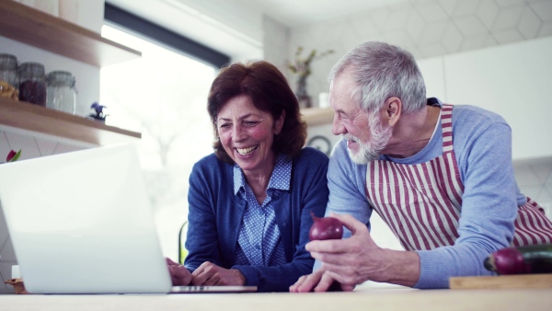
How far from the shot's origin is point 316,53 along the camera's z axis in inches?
177

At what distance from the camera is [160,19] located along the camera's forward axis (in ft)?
12.5

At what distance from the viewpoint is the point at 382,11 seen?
424 cm

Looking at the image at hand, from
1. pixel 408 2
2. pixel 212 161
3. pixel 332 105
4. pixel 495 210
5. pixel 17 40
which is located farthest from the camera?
pixel 408 2

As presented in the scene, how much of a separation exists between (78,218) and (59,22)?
56.3 inches

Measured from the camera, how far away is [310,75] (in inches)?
177

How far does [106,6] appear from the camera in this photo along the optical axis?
3451 millimetres

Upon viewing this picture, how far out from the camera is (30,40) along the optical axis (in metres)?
2.39

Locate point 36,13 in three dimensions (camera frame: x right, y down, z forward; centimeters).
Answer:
(-90, -53, 221)

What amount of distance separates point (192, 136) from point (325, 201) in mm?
2460

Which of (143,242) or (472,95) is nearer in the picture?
(143,242)

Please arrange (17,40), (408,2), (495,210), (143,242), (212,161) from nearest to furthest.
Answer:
(143,242), (495,210), (212,161), (17,40), (408,2)

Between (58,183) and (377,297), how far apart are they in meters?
0.72

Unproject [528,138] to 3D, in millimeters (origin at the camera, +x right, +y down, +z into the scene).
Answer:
(1402, -94, 3260)

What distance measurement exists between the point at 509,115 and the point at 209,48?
7.07ft

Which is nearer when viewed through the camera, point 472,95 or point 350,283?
point 350,283

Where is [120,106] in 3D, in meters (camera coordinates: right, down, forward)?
(-0.92, -0.29, 3.48)

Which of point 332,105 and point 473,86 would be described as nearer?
point 332,105

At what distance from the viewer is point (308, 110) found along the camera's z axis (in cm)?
414

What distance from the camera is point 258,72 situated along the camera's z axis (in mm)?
1862

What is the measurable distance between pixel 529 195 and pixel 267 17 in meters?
2.25

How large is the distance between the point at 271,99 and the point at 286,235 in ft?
1.41

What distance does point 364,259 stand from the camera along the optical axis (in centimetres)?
116
